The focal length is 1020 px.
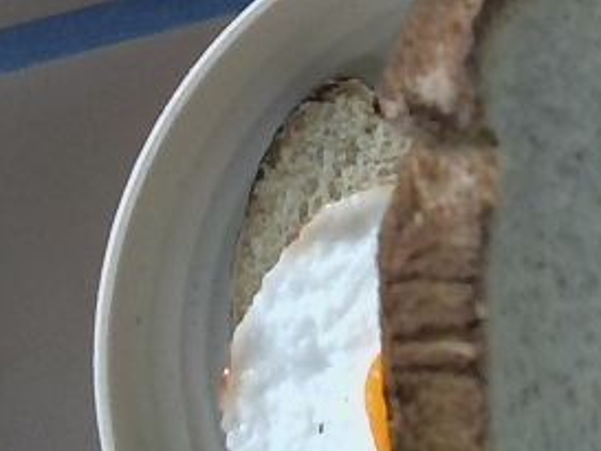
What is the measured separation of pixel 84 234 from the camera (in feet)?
0.795

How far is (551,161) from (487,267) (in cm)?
1.9

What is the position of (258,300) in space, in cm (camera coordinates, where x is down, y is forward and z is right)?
(1.6, 21.8, -0.9)

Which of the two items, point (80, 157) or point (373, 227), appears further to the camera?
point (80, 157)

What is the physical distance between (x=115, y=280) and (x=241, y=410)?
0.122 ft

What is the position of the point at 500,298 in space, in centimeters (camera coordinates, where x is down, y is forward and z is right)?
(1.0, 14.0, 2.8)

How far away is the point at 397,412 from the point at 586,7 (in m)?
0.066

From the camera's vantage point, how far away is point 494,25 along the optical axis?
0.139 meters

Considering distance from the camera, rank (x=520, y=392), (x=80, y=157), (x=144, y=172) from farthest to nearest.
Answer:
(x=80, y=157) > (x=144, y=172) > (x=520, y=392)

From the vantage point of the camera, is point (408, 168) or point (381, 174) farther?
point (381, 174)

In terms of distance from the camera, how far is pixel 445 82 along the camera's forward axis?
0.453ft

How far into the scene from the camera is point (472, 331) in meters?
0.138

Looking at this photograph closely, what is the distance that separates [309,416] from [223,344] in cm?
2.9

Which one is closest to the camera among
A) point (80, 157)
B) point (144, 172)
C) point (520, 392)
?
point (520, 392)

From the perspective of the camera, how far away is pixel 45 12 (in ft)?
0.799

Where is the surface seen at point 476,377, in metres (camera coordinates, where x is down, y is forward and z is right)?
(0.021, 0.138, 0.024)

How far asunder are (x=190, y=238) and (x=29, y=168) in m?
0.045

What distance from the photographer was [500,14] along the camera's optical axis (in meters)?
0.140

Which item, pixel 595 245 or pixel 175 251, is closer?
pixel 595 245

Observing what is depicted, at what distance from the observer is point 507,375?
141 mm

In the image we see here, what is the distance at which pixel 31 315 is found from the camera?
0.243 metres

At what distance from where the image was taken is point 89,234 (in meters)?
0.242

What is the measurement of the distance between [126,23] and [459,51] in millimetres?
124
